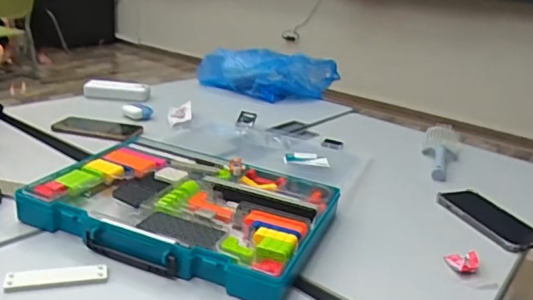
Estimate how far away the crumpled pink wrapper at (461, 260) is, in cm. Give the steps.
Endpoints: (446, 263), (478, 257)
Physical size ≈ 4.2 cm
Apparent size = sqrt((478 - 446)^2 + (263 - 257)^2) = 33 px
Focal length ≈ 500 px
Distance = focal length * physical size / apparent size = 500 * 4.2 / 33 = 63.6 cm
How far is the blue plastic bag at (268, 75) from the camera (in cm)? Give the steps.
Endpoints: (204, 56), (340, 79)
Physical size ≈ 37.6 cm
Apparent size = sqrt((340 - 204)^2 + (79 - 56)^2) = 138 px
Distance = focal length * physical size / apparent size = 500 * 37.6 / 138 = 136.2 cm
